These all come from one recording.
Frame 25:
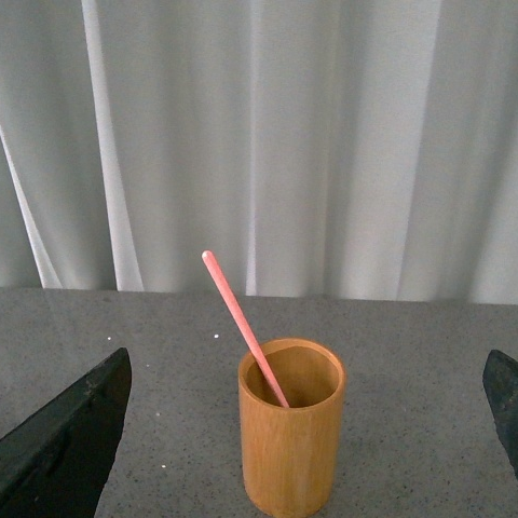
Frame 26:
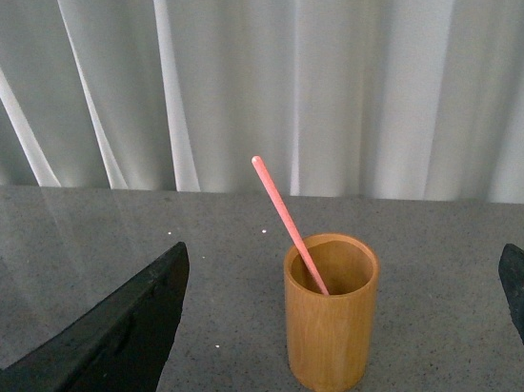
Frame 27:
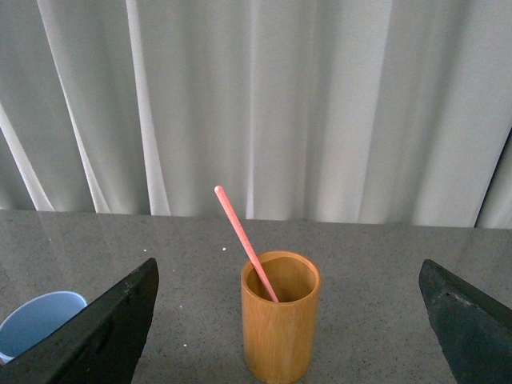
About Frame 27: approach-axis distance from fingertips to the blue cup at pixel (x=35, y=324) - 142 millimeters.
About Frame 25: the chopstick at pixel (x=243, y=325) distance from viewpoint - 335 millimeters.
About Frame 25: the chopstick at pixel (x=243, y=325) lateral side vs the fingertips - Left.
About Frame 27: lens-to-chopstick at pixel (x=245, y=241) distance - 333 millimeters.
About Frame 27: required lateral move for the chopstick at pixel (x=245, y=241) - Left.
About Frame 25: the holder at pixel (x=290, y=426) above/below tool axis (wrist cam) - Down: 177 millimeters.
